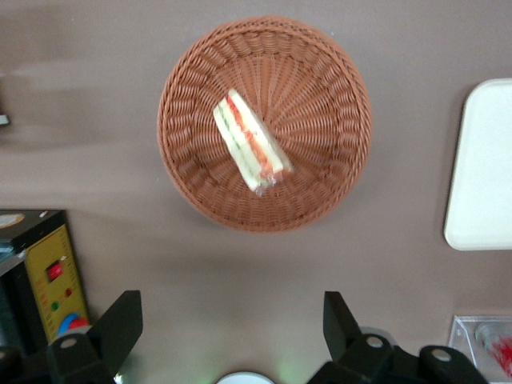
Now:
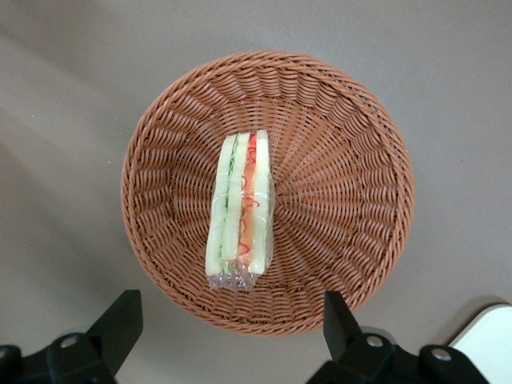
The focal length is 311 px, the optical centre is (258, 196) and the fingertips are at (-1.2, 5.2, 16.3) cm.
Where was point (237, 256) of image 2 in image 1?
[263, 168]
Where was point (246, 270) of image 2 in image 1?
[272, 172]
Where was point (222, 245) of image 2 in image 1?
[250, 169]
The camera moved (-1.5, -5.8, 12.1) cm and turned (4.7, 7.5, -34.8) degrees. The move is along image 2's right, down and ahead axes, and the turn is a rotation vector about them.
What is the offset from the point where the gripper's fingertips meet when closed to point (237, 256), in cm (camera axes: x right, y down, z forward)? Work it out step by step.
Same point in image 1: (263, 168)
Lens distortion: small
Corrected for the turn = (263, 168) rotated by (-4.7, -7.5, 34.8) degrees = (232, 188)
Disparity in y = 188 - 256 = -68 px
Pixels from centre = 188 - 196 = -8 px
Depth = (focal length * move down - pixels from centre * move ahead) / disparity = (311 * (-5.8) - (-8) * 12.1) / (-68) = (-1803.8 - (-96.8)) / (-68) = -1707 / (-68) = 25.1 cm
Right of the camera = (x - centre x) * depth / focal length = (237 - 258) * 25.1 / 311 = -1.7 cm
Down from the camera = (y - centre y) * depth / focal length = (256 - 196) * 25.1 / 311 = 4.8 cm
Offset = (right, down, depth) - fingertips = (-1.7, 4.8, 25.1) - (-1.2, 5.2, 16.3) = (-0.5, -0.4, 8.8) cm
Between the fingers? no
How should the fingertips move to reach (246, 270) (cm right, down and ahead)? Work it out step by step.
Same point in image 1: (272, 172)
Lens distortion: small
Corrected for the turn = (272, 172) rotated by (-4.7, -7.5, 34.8) degrees = (237, 196)
Disparity in y = 196 - 270 = -74 px
Pixels from centre = 196 - 196 = 0 px
Depth = (focal length * move down - pixels from centre * move ahead) / disparity = (311 * (-5.8) - 0 * 12.1) / (-74) = (-1803.8 - 0) / (-74) = -1803.8 / (-74) = 24.4 cm
Right of the camera = (x - centre x) * depth / focal length = (246 - 258) * 24.4 / 311 = -0.9 cm
Down from the camera = (y - centre y) * depth / focal length = (270 - 196) * 24.4 / 311 = 5.8 cm
Offset = (right, down, depth) - fingertips = (-0.9, 5.8, 24.4) - (-1.2, 5.2, 16.3) = (0.3, 0.6, 8.1) cm
Between the fingers? no
